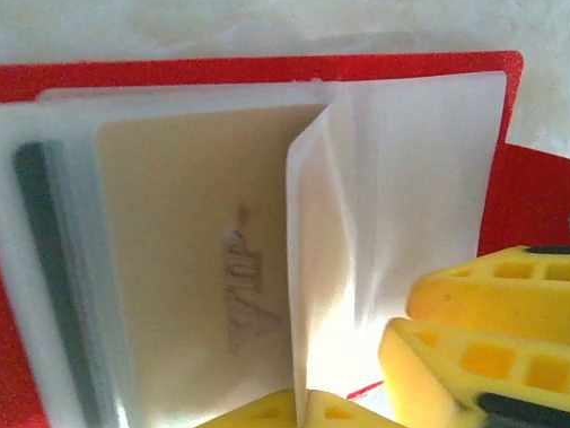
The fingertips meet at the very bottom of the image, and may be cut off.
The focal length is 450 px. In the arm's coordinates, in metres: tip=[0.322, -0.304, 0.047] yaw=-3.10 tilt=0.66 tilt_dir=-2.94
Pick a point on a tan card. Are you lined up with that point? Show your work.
Tan card: pixel (186, 271)
Going straight down, the gripper lands at: (233, 352)
Gap right in the image ~ -0.010 m
Gap up in the image ~ 0.025 m
Image right, in the arm's axes = (cos(yaw), sin(yaw)) = (cos(-3.10), sin(-3.10)) = (-0.999, -0.042)
Image up, in the arm's axes = (-sin(yaw), cos(yaw)) = (0.042, -0.999)
Move = gap right * image right + gap up * image up = -0.010 * (-0.999, -0.042) + 0.025 * (0.042, -0.999) = (0.011, -0.025) m
New position = tip + move = (0.322, -0.304) + (0.011, -0.025) = (0.333, -0.329) m
Length of the move = sqrt(0.011**2 + (-0.025)**2) = 0.027 m
Lined up (within 0.02 m)? 0.027 >= 0.02, so no
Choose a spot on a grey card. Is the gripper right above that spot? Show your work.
Grey card: pixel (54, 277)
Going straight down, the gripper lands at: (233, 352)
Gap right in the image ~ -0.037 m
Gap up in the image ~ 0.031 m
Image right, in the arm's axes = (cos(yaw), sin(yaw)) = (cos(-3.10), sin(-3.10)) = (-0.999, -0.042)
Image up, in the arm's axes = (-sin(yaw), cos(yaw)) = (0.042, -0.999)
Move = gap right * image right + gap up * image up = -0.037 * (-0.999, -0.042) + 0.031 * (0.042, -0.999) = (0.038, -0.029) m
New position = tip + move = (0.322, -0.304) + (0.038, -0.029) = (0.360, -0.333) m
Length of the move = sqrt(0.038**2 + (-0.029)**2) = 0.048 m
Lined up (within 0.02 m)? 0.048 >= 0.02, so no
